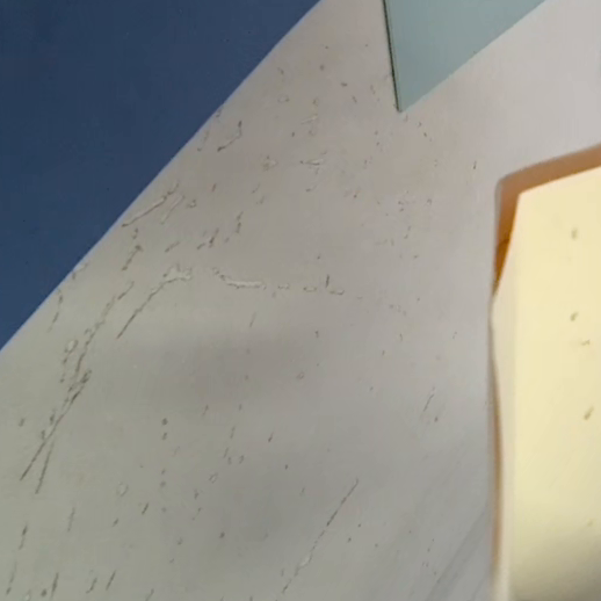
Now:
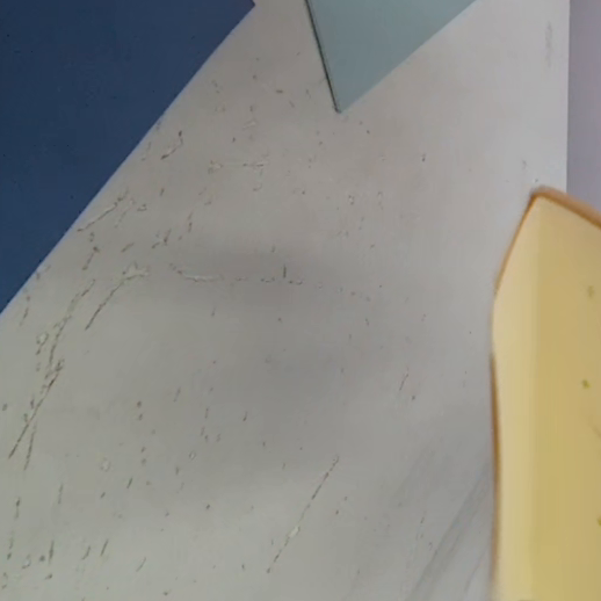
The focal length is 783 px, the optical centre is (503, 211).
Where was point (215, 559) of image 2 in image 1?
[223, 592]
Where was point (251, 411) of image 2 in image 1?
[277, 431]
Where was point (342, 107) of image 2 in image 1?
[404, 106]
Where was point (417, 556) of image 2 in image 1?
[420, 585]
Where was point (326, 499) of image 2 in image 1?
[341, 526]
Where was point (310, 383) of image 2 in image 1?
[339, 401]
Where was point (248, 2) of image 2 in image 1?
out of view
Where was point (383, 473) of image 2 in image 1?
[398, 498]
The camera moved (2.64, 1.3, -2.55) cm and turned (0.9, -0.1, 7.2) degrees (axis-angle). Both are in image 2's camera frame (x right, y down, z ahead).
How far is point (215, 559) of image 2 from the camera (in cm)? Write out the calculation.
Match in image 1: (223, 592)
Lens distortion: small, but non-square pixels can throw off triangulation
Estimated depth ≈ 26.6 cm
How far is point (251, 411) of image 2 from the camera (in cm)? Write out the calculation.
Match in image 1: (277, 431)
Lens distortion: small, but non-square pixels can throw off triangulation
Estimated depth ≈ 28.4 cm
